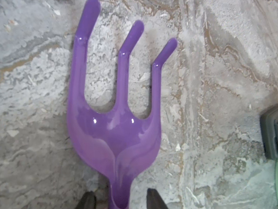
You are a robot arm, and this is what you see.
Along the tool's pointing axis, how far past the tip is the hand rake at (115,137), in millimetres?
Roughly 22 millimetres.
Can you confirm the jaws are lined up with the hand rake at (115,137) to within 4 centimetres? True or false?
True.
